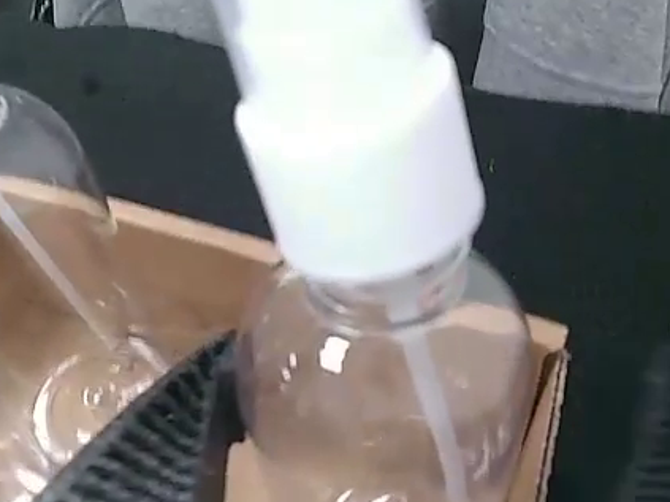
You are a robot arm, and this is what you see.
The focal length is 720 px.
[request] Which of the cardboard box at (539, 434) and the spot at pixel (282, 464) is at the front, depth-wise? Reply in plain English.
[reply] Checking the cardboard box at (539, 434) against the spot at pixel (282, 464), the one with less depth is the spot at pixel (282, 464).
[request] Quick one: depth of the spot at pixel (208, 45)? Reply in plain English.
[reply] From the lens, the spot at pixel (208, 45) is about 31.4cm away.
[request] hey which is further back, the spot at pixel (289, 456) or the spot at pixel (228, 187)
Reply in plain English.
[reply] Between the spot at pixel (228, 187) and the spot at pixel (289, 456), the one that lies farther from the camera is the spot at pixel (228, 187).
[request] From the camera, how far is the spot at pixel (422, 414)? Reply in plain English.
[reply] Seen from the camera, the spot at pixel (422, 414) lies at a depth of 9.4cm.
